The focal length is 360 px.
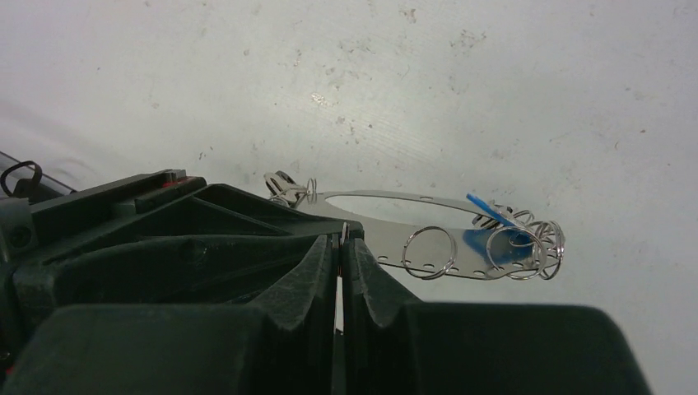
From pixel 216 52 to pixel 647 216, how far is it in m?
0.501

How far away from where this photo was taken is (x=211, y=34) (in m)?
0.409

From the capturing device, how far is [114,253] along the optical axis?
101 millimetres

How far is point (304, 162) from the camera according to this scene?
0.404 m

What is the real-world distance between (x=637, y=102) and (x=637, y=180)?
0.081 m

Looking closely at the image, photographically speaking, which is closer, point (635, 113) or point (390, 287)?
point (390, 287)

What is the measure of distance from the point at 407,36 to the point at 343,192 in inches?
7.23

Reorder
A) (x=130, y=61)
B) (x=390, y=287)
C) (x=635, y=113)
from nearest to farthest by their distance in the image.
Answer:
1. (x=390, y=287)
2. (x=635, y=113)
3. (x=130, y=61)

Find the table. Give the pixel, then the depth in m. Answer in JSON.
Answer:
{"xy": [494, 82], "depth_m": 0.378}

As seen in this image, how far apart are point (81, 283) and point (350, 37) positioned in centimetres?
36.7

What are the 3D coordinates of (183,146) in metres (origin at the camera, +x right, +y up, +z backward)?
(-0.192, 0.059, -0.418)

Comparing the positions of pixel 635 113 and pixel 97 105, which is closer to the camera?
pixel 635 113

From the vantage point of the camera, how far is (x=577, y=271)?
1.234 ft

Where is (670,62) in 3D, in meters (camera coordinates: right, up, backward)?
(0.329, 0.137, -0.359)

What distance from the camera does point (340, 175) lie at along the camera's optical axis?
400 mm

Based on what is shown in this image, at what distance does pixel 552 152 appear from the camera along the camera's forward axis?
374 mm

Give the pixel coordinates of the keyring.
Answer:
(430,253)

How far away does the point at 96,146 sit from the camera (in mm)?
430

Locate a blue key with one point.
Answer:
(485,239)

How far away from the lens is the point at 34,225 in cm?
10.2
